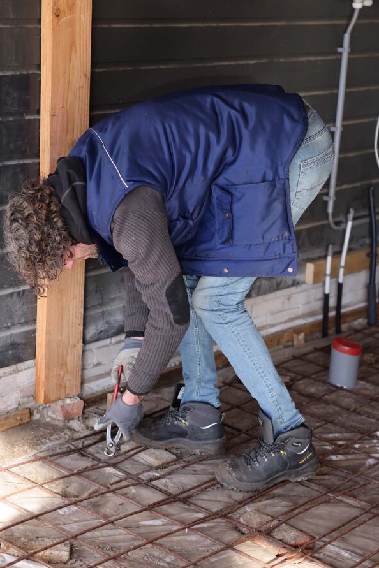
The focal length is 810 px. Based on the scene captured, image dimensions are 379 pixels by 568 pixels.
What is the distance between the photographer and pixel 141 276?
218 cm

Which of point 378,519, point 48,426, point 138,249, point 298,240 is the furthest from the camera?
point 298,240

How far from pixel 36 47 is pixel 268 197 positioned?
904mm

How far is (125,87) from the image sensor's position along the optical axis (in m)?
2.92

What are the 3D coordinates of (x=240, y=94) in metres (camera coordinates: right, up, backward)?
(0.15, 0.56, -2.41)

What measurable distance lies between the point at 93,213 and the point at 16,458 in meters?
1.03

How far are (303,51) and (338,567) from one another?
219 centimetres

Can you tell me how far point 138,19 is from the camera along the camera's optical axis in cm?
287

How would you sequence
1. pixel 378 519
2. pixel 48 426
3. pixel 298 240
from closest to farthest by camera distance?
1. pixel 378 519
2. pixel 48 426
3. pixel 298 240

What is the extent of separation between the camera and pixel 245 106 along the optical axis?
2.38 m

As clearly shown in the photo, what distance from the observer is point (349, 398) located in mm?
3402

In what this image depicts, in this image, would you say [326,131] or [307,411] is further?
[307,411]

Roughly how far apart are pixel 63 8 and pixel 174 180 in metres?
0.76

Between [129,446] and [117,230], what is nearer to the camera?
[117,230]

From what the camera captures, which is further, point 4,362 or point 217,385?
point 217,385

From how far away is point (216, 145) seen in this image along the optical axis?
2.31m

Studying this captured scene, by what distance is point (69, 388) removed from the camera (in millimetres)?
3068

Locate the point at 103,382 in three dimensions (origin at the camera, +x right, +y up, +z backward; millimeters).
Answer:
(-343, -389, -3228)

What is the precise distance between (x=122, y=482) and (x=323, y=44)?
2.12 metres

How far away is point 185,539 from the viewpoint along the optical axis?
7.82 ft

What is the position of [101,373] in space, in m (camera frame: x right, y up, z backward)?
(-0.35, -0.36, -3.22)

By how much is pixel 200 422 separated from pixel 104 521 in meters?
0.56

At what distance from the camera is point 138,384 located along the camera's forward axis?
7.70ft
